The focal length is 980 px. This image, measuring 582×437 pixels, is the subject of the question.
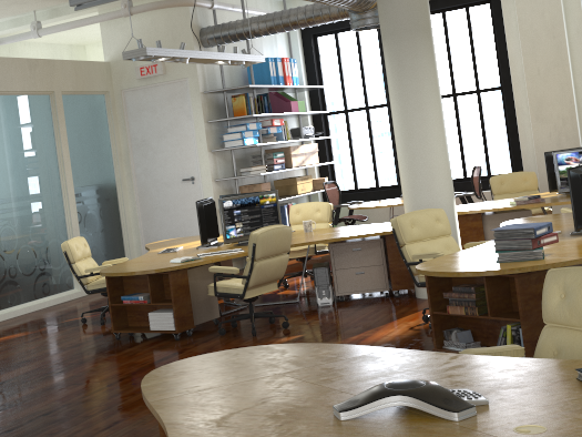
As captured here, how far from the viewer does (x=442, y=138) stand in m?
10.7

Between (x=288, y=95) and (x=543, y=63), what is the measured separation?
3.98 meters

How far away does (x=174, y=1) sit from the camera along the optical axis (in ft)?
46.3

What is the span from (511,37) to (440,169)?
22.2 feet

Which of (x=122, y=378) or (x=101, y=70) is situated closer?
(x=122, y=378)

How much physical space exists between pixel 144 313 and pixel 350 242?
243 centimetres

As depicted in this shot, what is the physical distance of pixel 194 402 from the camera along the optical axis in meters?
4.08

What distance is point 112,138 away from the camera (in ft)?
50.2

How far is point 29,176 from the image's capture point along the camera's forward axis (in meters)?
13.3

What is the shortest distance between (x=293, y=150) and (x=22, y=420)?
386 inches

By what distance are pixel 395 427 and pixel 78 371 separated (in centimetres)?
573

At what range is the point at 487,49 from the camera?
23429 mm

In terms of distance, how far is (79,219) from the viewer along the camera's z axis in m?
14.4

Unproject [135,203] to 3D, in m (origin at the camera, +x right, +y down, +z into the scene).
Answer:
(-2.45, -0.23, 15.47)

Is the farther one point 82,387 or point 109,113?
point 109,113

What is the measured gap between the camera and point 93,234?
1468 cm

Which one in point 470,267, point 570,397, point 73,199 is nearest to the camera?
point 570,397

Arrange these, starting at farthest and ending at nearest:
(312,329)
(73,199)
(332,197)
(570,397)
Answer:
(332,197)
(73,199)
(312,329)
(570,397)

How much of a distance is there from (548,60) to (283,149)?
4282 mm

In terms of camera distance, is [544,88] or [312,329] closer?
[312,329]

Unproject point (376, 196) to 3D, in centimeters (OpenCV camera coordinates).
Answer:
(146, -39, 1803)

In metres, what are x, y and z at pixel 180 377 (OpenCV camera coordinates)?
(-0.51, 0.73, 4.56)

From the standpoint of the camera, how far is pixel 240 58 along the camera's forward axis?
11983 mm
